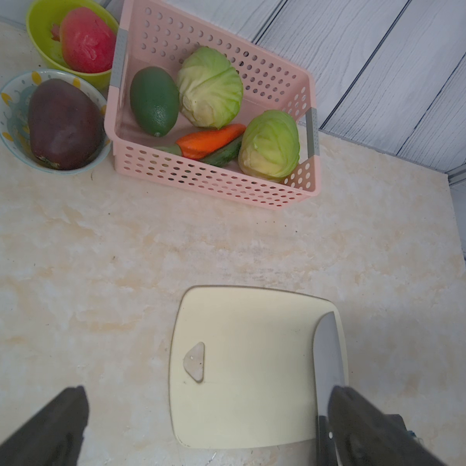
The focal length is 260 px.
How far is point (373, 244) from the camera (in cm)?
50.8
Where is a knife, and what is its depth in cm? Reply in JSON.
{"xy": [327, 350], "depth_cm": 41.7}
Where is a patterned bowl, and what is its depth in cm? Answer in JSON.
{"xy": [14, 98], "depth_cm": 28.7}
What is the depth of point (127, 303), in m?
0.325
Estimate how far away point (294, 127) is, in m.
0.376
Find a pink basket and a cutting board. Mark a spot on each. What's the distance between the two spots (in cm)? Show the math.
Pink basket: pixel (159, 36), depth ≈ 37.4 cm
Cutting board: pixel (249, 406), depth ≈ 35.1 cm
Gap in the image plane ≈ 50.0 cm
Depth gap = 37.4 - 35.1 = 2.3 cm
Total distance = sqrt(gap in the image plane^2 + depth gap^2) = sqrt(50.0^2 + 2.3^2) = 50.1 cm
